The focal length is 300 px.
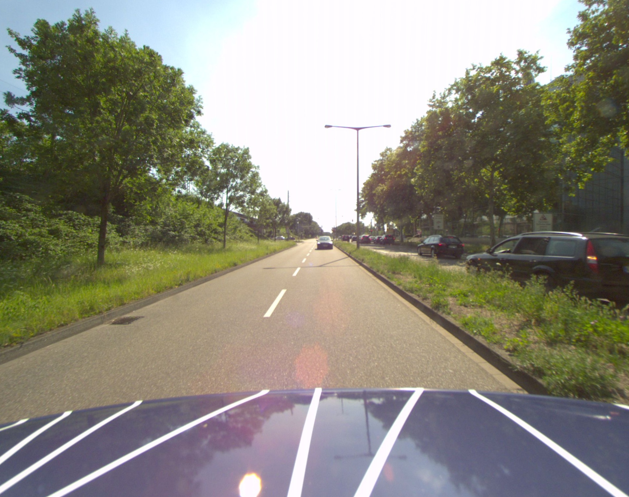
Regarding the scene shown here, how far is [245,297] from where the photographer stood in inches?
336

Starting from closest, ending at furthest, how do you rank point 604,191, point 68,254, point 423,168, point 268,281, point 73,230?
point 268,281 < point 68,254 < point 73,230 < point 423,168 < point 604,191

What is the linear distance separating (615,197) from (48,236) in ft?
208

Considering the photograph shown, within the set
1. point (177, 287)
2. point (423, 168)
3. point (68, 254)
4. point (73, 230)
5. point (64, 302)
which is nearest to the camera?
point (64, 302)

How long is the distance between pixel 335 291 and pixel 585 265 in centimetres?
562

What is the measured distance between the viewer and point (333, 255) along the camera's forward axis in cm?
2313

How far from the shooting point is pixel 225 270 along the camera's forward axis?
13.4 meters

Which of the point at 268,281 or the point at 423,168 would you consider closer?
the point at 268,281

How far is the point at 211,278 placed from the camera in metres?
11.7

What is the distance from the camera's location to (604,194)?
43856mm

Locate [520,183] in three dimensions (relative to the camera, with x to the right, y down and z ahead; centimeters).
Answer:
(1755, -557, 2513)

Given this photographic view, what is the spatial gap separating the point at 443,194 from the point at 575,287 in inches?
1131

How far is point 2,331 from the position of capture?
15.0ft

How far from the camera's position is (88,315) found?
5.75 m

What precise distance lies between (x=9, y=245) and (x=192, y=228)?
16.3m

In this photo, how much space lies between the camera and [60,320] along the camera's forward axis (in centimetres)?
533

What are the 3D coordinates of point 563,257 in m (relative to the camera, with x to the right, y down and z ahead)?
(4.94, 0.17, 5.89)

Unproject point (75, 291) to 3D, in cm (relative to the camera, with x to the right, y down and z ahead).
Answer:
(-578, 103, 737)

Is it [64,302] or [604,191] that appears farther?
[604,191]

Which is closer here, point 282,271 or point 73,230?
point 282,271

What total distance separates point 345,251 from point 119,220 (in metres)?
16.5

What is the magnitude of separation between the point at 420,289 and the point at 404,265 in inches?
76.0

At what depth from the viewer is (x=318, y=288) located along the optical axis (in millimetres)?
9547
